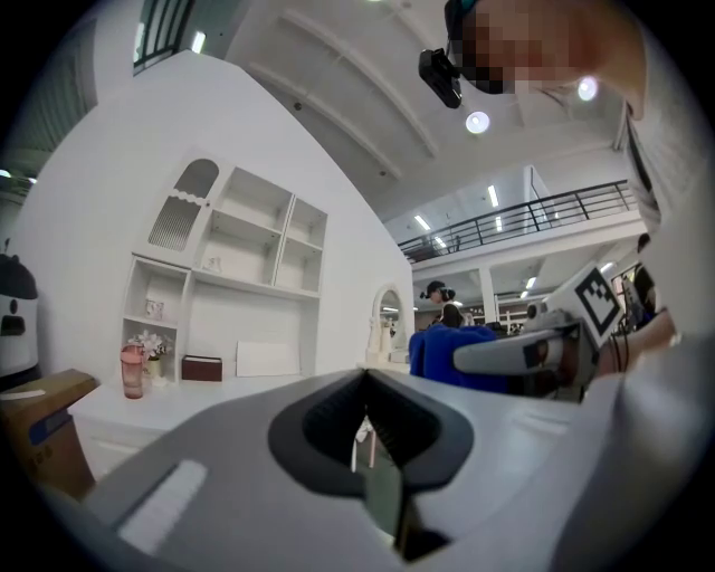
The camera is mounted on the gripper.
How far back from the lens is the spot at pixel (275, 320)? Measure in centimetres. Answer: ~101.7 cm
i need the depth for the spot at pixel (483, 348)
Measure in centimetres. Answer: ~12.6 cm
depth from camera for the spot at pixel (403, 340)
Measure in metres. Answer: ~1.947 m
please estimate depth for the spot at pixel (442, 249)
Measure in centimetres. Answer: ~430.0 cm
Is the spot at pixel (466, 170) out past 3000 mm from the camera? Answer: Yes
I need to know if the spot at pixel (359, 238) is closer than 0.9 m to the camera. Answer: No
